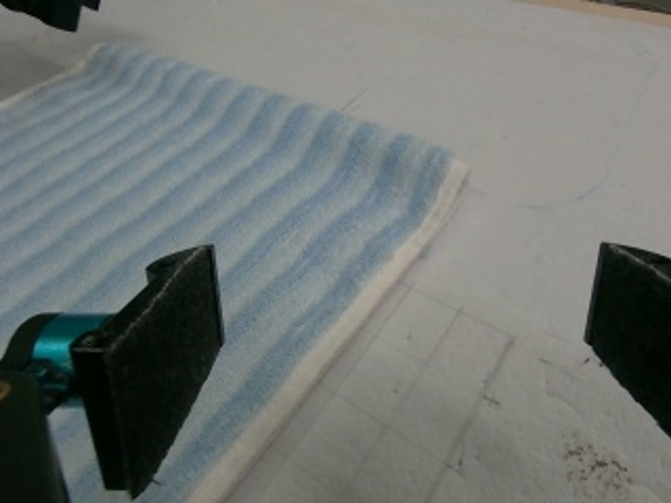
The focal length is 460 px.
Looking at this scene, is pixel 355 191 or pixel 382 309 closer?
pixel 382 309

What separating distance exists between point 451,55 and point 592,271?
0.569 feet

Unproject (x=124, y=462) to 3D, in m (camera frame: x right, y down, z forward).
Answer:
(-0.030, 0.031, 0.067)

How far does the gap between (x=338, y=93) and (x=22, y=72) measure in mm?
224

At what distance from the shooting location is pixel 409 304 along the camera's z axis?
163 millimetres

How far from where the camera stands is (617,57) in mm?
260

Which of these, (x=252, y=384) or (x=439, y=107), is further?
(x=439, y=107)

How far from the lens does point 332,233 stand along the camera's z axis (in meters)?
0.19

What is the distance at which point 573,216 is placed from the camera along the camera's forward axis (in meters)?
0.18

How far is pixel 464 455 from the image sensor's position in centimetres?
12.7

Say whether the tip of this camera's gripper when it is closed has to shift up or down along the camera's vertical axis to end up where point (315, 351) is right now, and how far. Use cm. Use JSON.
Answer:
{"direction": "down", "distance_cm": 2.7}

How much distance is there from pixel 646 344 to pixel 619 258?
0.054 ft

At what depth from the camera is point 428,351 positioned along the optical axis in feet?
0.49

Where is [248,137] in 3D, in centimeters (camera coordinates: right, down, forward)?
(-4.5, -6.0, 24.2)

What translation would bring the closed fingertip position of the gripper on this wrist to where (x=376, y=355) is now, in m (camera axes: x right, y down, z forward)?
(0.000, 0.028, 0.039)

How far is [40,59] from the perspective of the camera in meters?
0.33

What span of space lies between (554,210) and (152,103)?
0.750ft

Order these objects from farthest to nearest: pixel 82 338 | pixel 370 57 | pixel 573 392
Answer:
pixel 370 57 > pixel 573 392 > pixel 82 338

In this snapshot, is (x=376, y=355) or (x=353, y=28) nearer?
(x=376, y=355)

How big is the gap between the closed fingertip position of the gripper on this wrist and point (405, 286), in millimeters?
58

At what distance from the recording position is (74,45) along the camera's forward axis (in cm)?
34.0

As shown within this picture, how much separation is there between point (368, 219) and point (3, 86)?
27.4cm

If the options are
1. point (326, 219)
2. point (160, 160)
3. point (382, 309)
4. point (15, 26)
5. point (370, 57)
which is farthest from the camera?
point (15, 26)

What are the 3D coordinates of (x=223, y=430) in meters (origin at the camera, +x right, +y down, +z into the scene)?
(-0.034, 0.054, 0.138)

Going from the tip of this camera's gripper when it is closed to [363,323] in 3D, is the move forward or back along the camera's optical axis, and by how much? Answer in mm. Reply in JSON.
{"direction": "forward", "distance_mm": 48}

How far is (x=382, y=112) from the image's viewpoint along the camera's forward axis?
245 mm

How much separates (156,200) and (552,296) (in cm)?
17.2
